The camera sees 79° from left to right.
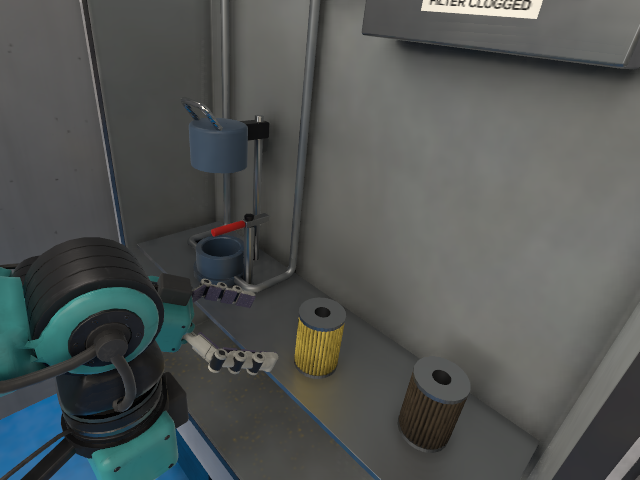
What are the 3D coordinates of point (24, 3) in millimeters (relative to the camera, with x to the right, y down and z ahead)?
(-450, -360, 589)

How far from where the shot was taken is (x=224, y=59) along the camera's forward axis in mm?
760

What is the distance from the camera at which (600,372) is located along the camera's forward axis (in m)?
0.383

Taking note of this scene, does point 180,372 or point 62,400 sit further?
point 180,372

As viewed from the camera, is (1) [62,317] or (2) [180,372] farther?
(2) [180,372]

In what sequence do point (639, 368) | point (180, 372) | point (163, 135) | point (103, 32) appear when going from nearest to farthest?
point (639, 368) < point (103, 32) < point (163, 135) < point (180, 372)

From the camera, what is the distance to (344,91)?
60.1 cm

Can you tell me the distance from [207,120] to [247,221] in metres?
0.186

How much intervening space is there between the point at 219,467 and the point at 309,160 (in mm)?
668

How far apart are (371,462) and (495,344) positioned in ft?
0.756

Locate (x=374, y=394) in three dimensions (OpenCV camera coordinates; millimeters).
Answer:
(80, 228, 571)

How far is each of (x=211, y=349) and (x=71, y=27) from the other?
0.591 meters

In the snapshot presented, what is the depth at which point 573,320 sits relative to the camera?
458 millimetres

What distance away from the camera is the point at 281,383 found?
1.871 ft

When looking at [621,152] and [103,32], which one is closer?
[621,152]

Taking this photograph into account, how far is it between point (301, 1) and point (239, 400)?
0.825 meters

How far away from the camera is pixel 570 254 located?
44.1cm

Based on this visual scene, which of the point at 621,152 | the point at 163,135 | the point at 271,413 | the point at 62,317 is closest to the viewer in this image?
the point at 62,317

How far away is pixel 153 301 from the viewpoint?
23.3 cm

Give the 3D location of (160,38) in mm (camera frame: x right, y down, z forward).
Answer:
(-302, -381, 733)

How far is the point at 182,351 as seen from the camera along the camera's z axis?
3.345ft

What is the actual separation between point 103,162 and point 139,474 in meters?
0.657

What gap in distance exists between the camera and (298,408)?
906 mm
